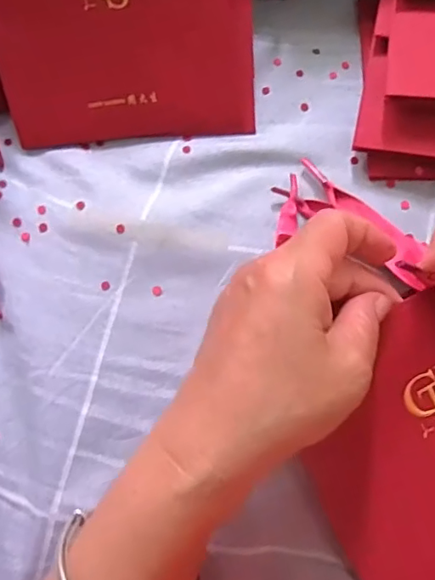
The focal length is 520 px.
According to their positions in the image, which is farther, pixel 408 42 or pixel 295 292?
pixel 408 42

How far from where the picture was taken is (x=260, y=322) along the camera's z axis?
197 millimetres

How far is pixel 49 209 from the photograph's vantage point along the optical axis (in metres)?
0.329

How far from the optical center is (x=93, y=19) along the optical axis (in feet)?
0.986

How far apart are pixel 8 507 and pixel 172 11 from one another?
0.282 meters

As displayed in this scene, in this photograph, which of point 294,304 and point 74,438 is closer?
point 294,304

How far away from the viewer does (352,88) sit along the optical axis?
0.326 m

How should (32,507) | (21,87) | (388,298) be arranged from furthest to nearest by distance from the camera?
1. (21,87)
2. (32,507)
3. (388,298)

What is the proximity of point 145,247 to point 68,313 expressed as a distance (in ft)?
0.186

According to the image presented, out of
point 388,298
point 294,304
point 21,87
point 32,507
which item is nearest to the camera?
point 294,304

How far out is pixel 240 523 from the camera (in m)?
0.264

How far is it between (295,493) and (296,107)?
0.744ft

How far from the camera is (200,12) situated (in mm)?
300

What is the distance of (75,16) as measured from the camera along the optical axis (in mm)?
300

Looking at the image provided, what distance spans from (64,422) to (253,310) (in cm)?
14.4

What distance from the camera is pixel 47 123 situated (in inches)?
13.02

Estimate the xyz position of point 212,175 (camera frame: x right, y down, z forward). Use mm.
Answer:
(-2, -70, 317)

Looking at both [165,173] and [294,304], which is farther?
[165,173]

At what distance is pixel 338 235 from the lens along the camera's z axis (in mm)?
219

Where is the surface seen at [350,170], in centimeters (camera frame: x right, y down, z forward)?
(8.2, -7.4, 31.1)

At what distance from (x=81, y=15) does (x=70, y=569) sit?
276 mm

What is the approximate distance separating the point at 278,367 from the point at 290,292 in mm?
28

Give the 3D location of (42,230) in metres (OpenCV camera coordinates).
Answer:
(-0.104, -0.037, 0.326)
